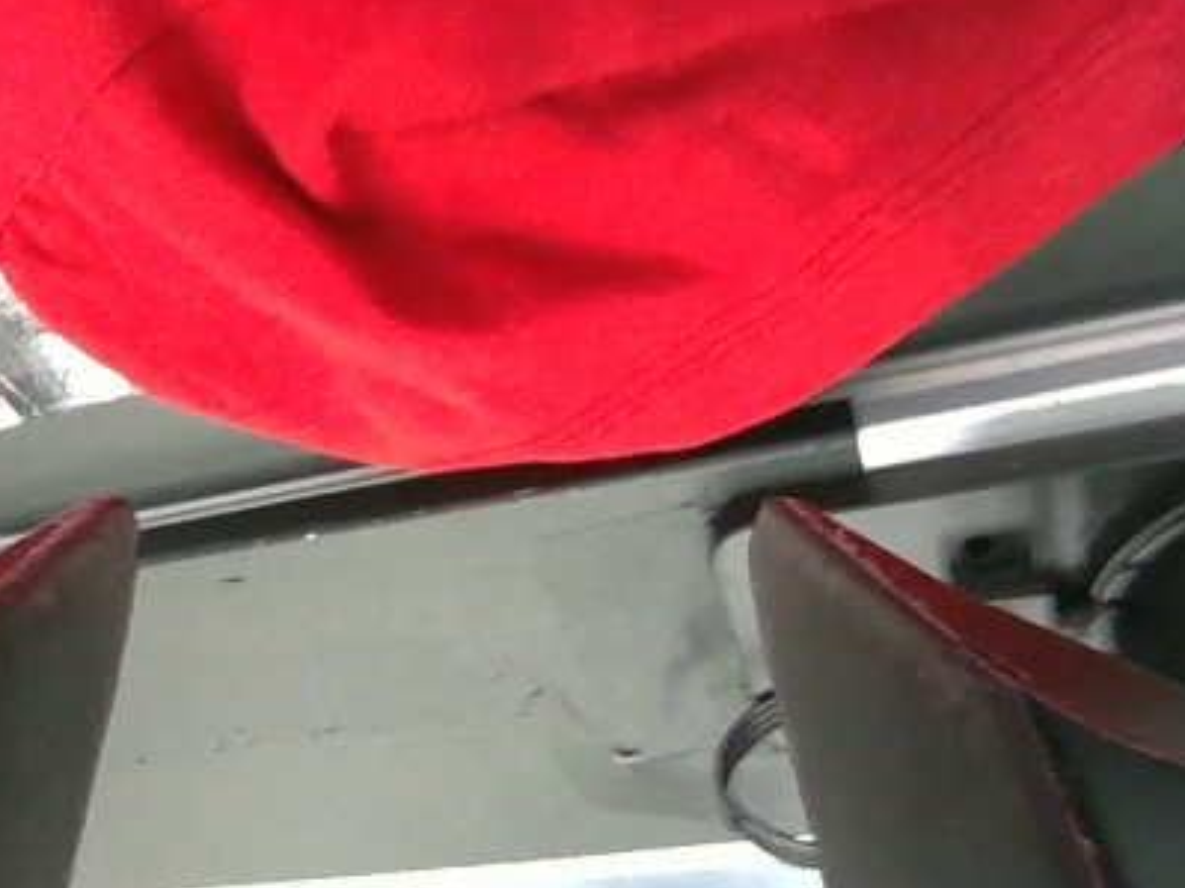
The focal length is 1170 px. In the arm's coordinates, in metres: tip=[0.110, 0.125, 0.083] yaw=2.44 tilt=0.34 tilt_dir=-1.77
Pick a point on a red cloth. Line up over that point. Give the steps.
Red cloth: at (458, 57)
Where the gripper would land: (508, 285)
Offset right in the picture ≈ -0.008 m
Offset up in the picture ≈ 0.042 m
Picture right, in the arm's axes = (cos(yaw), sin(yaw)) = (cos(2.44), sin(2.44)) = (-0.764, 0.645)
Picture up, in the arm's axes = (-sin(yaw), cos(yaw)) = (-0.645, -0.764)
Move = offset right · picture right + offset up · picture up = -0.008 · (-0.764, 0.645) + 0.042 · (-0.645, -0.764) = (-0.021, -0.037) m
Goal = tip + move = (0.110, 0.125) + (-0.021, -0.037) = (0.089, 0.088) m
Length of the move = √((-0.021)² + (-0.037)²) = 0.043 m
Lined up before moving (within 0.02 m)? 0.043 ≥ 0.02, so no
